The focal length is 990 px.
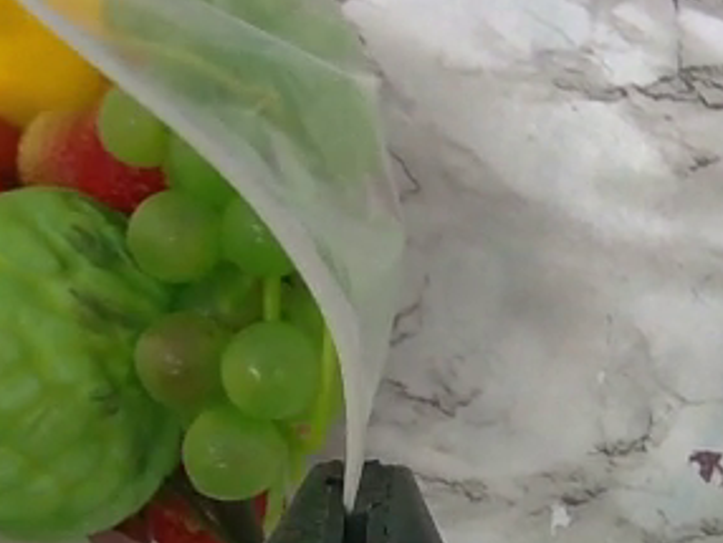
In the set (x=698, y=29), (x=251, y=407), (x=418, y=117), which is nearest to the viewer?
(x=251, y=407)

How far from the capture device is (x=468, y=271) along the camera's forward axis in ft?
0.984

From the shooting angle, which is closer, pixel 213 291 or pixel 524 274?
pixel 213 291

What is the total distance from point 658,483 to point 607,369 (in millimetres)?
36

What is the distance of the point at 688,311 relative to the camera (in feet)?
0.915

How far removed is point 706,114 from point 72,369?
187 mm

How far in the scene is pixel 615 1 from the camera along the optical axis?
0.940 feet

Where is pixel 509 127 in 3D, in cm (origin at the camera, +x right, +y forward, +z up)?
(4.4, 29.6, 4.2)

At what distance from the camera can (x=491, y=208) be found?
0.298 metres

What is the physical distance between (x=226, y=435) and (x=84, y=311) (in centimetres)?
3.7

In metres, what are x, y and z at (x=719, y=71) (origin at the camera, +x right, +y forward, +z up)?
(0.100, 0.277, 0.055)

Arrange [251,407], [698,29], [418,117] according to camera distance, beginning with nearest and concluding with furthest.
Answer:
[251,407]
[698,29]
[418,117]

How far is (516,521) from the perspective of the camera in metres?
0.295

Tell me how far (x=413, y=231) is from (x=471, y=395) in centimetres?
5.3

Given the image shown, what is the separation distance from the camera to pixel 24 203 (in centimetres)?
20.1

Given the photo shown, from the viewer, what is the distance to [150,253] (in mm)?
194

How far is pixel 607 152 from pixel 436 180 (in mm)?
52

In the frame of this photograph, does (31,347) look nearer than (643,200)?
Yes

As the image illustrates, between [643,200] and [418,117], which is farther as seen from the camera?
[418,117]

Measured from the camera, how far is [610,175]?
28.7cm

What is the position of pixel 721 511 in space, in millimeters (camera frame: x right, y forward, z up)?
(104, 275, -69)

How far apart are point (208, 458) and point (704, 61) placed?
18.2 centimetres

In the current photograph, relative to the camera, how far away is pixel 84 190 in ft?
0.680
